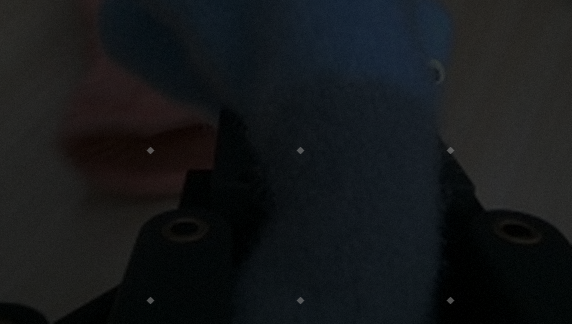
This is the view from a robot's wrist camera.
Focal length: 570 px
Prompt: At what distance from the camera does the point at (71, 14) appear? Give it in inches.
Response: 10.2 in.

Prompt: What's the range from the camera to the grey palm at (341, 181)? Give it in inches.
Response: 3.0 in.

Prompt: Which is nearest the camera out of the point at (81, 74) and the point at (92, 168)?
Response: The point at (92, 168).

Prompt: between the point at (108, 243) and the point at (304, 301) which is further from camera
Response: The point at (108, 243).

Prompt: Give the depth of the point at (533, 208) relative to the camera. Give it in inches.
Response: 10.8 in.

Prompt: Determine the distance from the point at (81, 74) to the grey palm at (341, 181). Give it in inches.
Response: 8.0 in.

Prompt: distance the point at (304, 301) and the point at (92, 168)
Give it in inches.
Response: 6.2 in.

